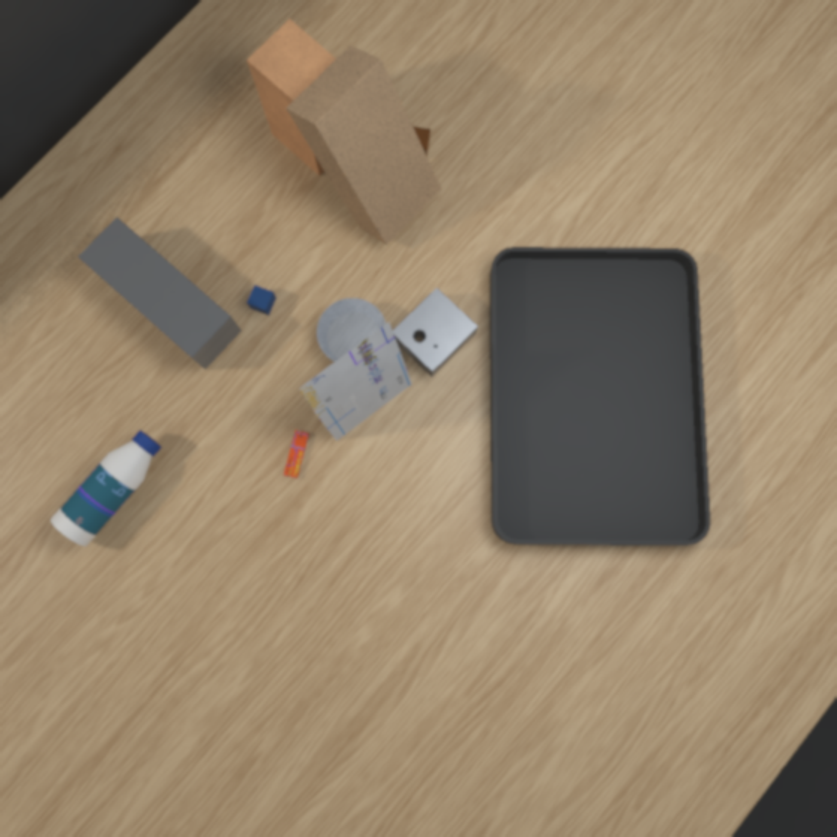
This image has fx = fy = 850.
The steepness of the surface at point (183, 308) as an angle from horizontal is 0°.
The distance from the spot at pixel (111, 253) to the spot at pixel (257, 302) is 163 millimetres.
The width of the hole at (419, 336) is 15 millimetres.
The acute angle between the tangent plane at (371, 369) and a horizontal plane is 77°.
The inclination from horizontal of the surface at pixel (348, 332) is 0°.
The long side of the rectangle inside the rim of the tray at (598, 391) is 319 millimetres.
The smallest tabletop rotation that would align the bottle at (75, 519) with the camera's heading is 39°.
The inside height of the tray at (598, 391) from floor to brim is 25 millimetres.
